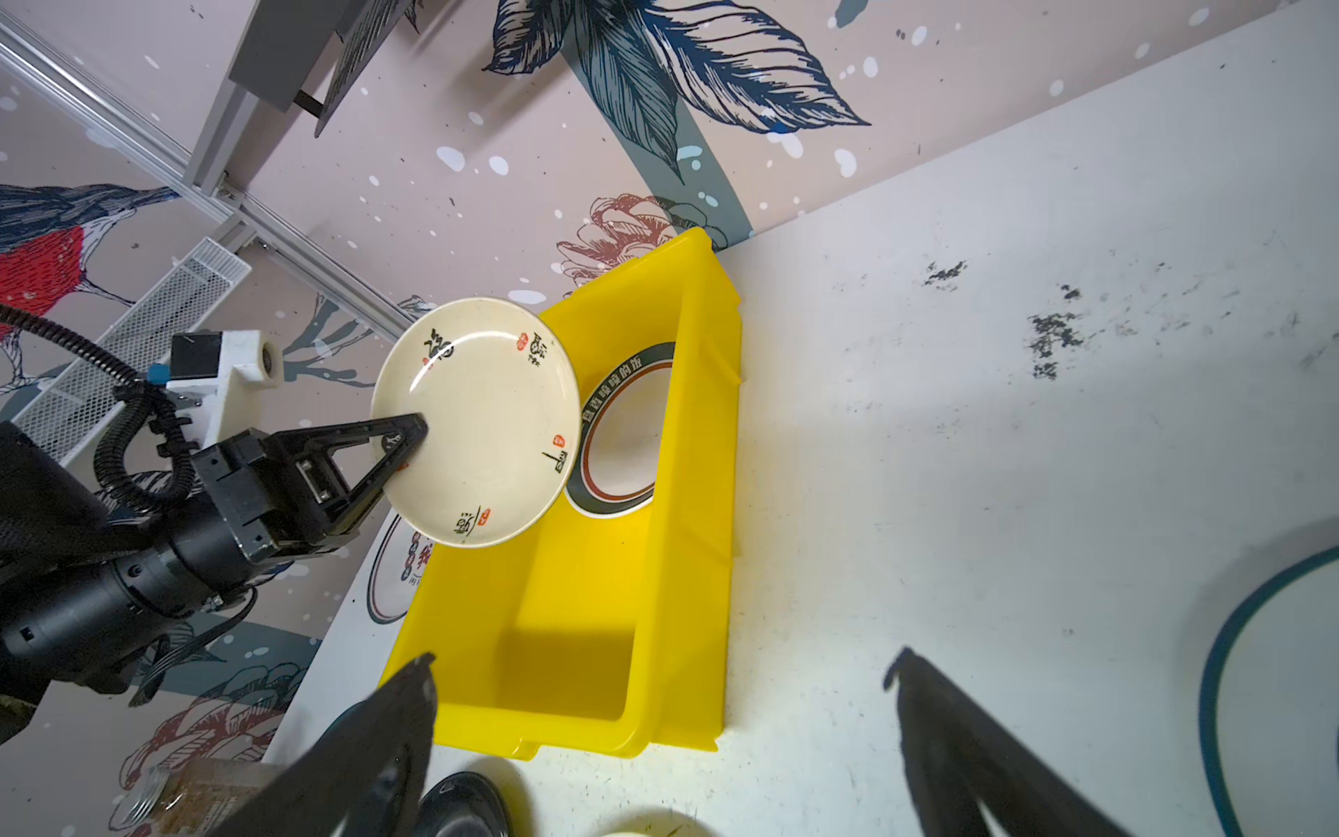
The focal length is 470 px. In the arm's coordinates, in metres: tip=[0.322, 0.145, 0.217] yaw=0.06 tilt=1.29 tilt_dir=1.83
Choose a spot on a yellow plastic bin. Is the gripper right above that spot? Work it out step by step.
Yellow plastic bin: pixel (574, 623)
Where the gripper would land: (916, 793)
Gap right in the picture ~ -0.224 m
Gap up in the picture ~ 0.120 m
Picture right, in the arm's axes = (cos(yaw), sin(yaw)) = (cos(0.06), sin(0.06)) = (0.998, 0.060)
Picture up, in the arm's axes = (-sin(yaw), cos(yaw)) = (-0.060, 0.998)
Move = gap right * picture right + gap up * picture up = -0.224 * (0.998, 0.060) + 0.120 * (-0.060, 0.998) = (-0.231, 0.106) m
Target = tip + move = (0.322, 0.145) + (-0.231, 0.106) = (0.091, 0.251) m
Distance to move = sqrt((-0.231)**2 + 0.106**2) = 0.254 m
Lined up (within 0.02 m)? 0.254 >= 0.02, so no
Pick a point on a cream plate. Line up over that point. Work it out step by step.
Cream plate: pixel (476, 367)
Where the gripper would land: (916, 793)
Gap right in the picture ~ -0.167 m
Gap up in the picture ~ 0.214 m
Picture right, in the arm's axes = (cos(yaw), sin(yaw)) = (cos(0.06), sin(0.06)) = (0.998, 0.060)
Picture up, in the arm's axes = (-sin(yaw), cos(yaw)) = (-0.060, 0.998)
Move = gap right * picture right + gap up * picture up = -0.167 * (0.998, 0.060) + 0.214 * (-0.060, 0.998) = (-0.180, 0.204) m
Target = tip + move = (0.322, 0.145) + (-0.180, 0.204) = (0.142, 0.349) m
Distance to move = sqrt((-0.180)**2 + 0.204**2) = 0.272 m
Lined up before moving (within 0.02 m)? 0.272 >= 0.02, so no
